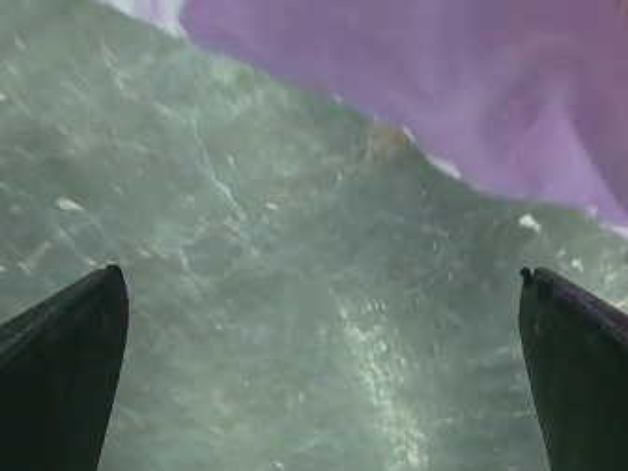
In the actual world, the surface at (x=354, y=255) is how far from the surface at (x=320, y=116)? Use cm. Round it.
approx 6 cm
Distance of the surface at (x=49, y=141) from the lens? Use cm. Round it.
It's about 25 cm away.
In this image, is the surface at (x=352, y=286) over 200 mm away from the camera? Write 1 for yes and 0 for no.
1
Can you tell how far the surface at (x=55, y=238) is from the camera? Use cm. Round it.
About 28 cm.
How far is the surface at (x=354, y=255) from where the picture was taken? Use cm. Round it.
26 cm, roughly.
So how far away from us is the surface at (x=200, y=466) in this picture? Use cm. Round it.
36 cm or so.
